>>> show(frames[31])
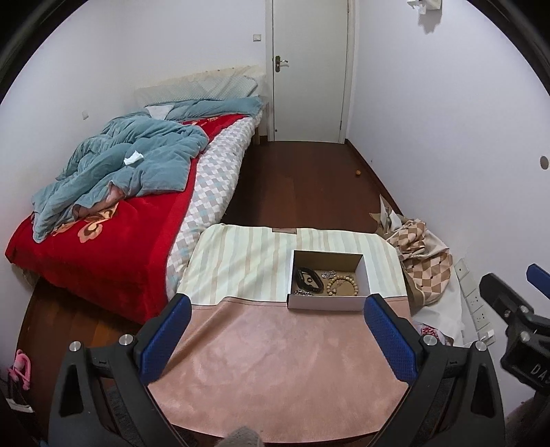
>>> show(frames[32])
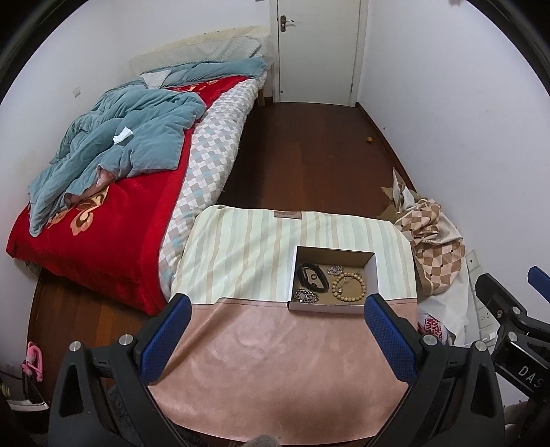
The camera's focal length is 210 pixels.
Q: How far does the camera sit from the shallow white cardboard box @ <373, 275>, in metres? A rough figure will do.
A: 0.4m.
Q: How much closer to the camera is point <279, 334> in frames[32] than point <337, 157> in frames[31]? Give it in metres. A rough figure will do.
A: 1.7m.
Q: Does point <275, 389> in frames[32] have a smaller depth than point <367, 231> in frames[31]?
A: Yes.
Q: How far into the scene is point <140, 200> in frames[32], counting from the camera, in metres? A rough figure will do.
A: 0.5m.
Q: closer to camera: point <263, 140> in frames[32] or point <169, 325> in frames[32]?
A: Point <169, 325> in frames[32].
